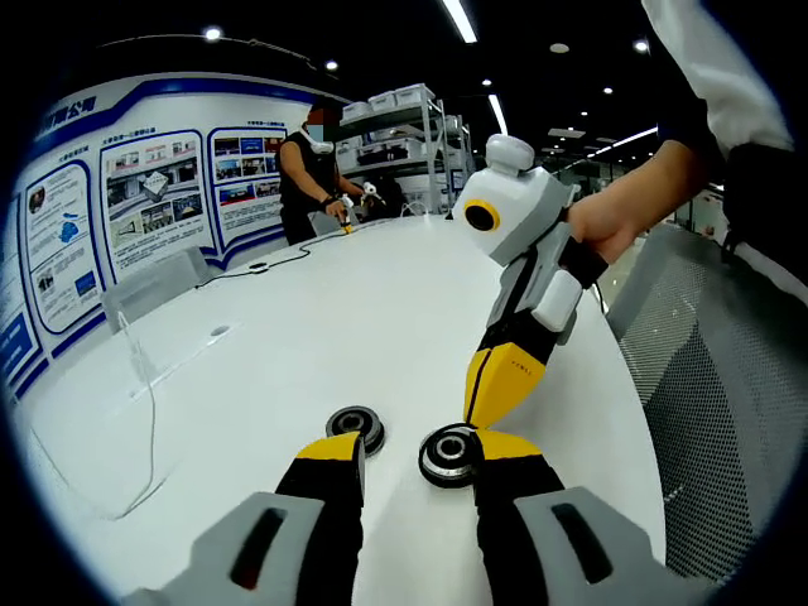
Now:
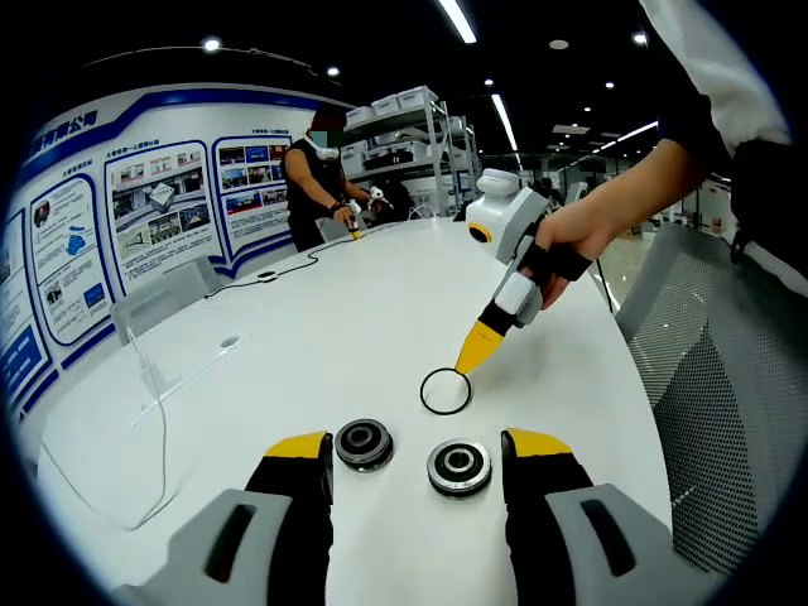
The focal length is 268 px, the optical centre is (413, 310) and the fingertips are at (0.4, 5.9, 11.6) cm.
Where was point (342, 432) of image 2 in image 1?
[334, 418]
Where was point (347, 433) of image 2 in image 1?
[339, 420]
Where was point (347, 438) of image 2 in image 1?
[338, 424]
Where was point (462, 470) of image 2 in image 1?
[455, 457]
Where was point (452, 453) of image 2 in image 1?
[444, 441]
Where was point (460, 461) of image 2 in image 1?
[452, 448]
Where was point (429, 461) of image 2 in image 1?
[421, 448]
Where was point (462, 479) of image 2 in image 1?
[455, 466]
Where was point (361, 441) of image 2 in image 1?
[352, 427]
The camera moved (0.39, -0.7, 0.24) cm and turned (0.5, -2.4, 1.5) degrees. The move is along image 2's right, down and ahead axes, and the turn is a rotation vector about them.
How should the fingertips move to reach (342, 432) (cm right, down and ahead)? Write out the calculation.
Match in image 1: (334, 418)
Lens distortion: too large to triangulate
Depth ~ 18.7 cm
Right of the camera ~ -5.4 cm
Down from the camera ~ 9.5 cm
Offset = (right, down, depth) - fingertips = (-5.4, 9.5, 18.7) - (0.4, 5.9, 11.6) = (-5.8, 3.6, 7.1) cm
Between the fingers? no
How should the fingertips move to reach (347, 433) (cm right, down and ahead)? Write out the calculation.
Match in image 1: (339, 420)
Lens distortion: too large to triangulate
Depth ~ 18.5 cm
Right of the camera ~ -5.0 cm
Down from the camera ~ 9.4 cm
Offset = (right, down, depth) - fingertips = (-5.0, 9.4, 18.5) - (0.4, 5.9, 11.6) = (-5.4, 3.5, 6.9) cm
Between the fingers? no
